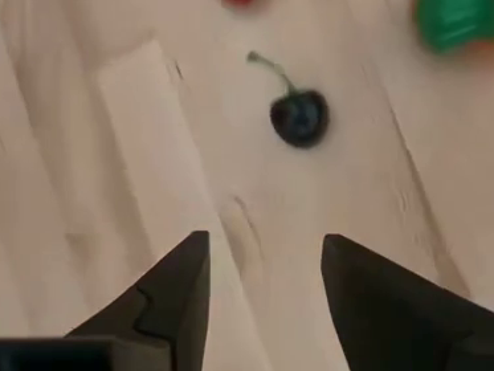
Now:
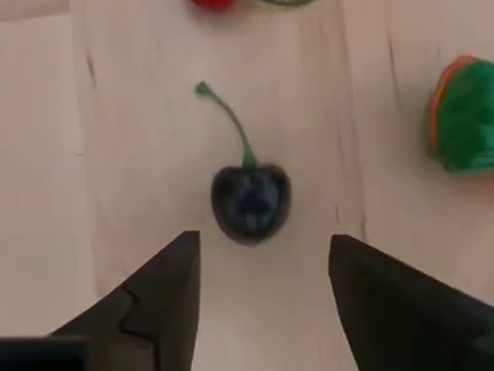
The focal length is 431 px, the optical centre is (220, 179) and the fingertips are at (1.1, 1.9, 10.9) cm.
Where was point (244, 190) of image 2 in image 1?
[291, 110]
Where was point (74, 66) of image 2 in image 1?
[168, 74]
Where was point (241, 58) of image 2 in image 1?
[274, 27]
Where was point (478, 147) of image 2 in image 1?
[442, 27]
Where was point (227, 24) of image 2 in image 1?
[257, 8]
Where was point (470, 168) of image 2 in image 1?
[445, 44]
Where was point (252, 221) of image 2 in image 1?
[303, 130]
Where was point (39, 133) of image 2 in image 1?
[156, 122]
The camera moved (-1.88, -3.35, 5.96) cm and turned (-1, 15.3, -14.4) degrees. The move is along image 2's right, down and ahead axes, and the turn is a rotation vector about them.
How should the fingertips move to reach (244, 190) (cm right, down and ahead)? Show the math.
In image 1: (291, 110)
Lens distortion: small
Corrected for the turn = (291, 110) rotated by (1, -15.3, 14.4) degrees = (192, 109)
Parallax in y = 109 − 190 = -81 px
Pixels from centre = 109 − 179 = -70 px
Depth = (focal length × move down − pixels from centre × move ahead) ÷ parallax = (431 × (-3.35) − (-70) × 5.96) ÷ (-81) = (-1443.85 − (-417.2)) ÷ (-81) = -1026.65 ÷ (-81) = 12.7 cm
Right of the camera = (x − centre x) × depth ÷ focal length = (244 − 220) × 12.7 ÷ 431 = 0.7 cm
Down from the camera = (y − centre y) × depth ÷ focal length = (190 − 179) × 12.7 ÷ 431 = 0.3 cm
Offset = (right, down, depth) − fingertips = (0.7, 0.3, 12.7) − (1.1, 1.9, 10.9) = (-0.4, -1.6, 1.8) cm
Between the fingers? no
